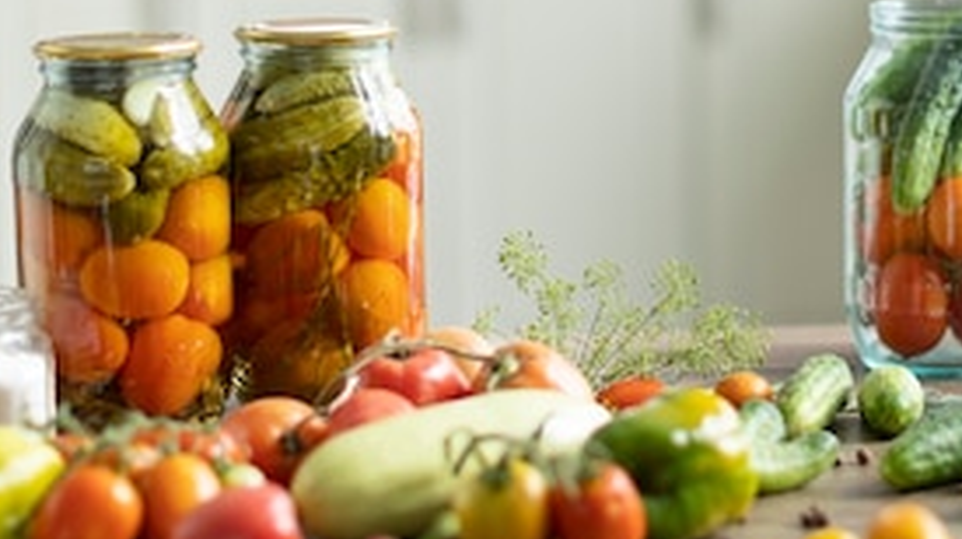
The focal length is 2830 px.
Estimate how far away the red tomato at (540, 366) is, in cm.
167.2
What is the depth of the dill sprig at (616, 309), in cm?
185.4
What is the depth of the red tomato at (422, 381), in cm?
164.8
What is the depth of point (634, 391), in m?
1.719
